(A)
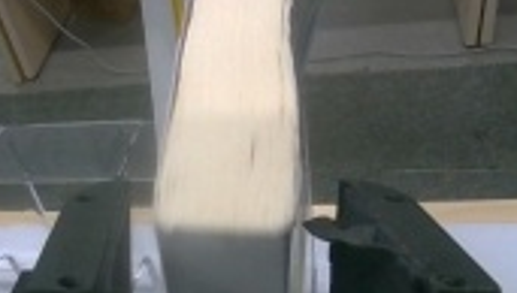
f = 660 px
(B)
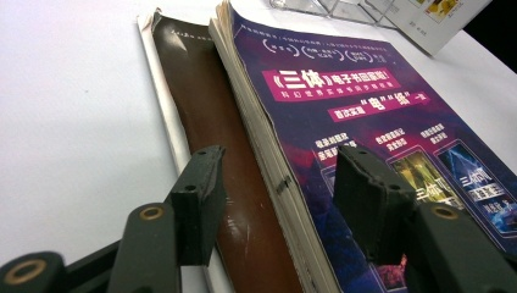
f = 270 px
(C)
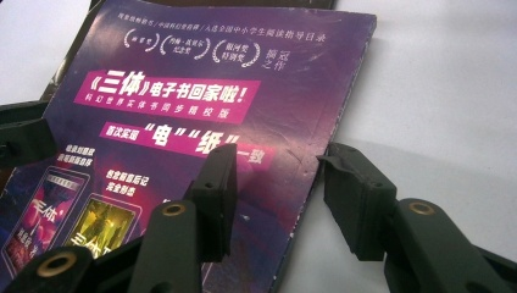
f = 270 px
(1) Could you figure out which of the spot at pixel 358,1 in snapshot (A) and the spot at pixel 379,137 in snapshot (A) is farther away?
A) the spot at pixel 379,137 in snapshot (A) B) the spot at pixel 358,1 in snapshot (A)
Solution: B) the spot at pixel 358,1 in snapshot (A)
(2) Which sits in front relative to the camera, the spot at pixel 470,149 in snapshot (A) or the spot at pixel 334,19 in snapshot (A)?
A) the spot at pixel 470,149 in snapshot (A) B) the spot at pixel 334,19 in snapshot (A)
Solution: A) the spot at pixel 470,149 in snapshot (A)
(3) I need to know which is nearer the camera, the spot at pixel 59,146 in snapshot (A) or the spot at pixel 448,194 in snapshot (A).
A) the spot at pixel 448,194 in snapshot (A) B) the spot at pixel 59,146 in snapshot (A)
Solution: B) the spot at pixel 59,146 in snapshot (A)
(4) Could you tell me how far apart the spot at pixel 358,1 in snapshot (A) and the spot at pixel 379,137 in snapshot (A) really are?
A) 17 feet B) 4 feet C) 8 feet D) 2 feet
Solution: D) 2 feet
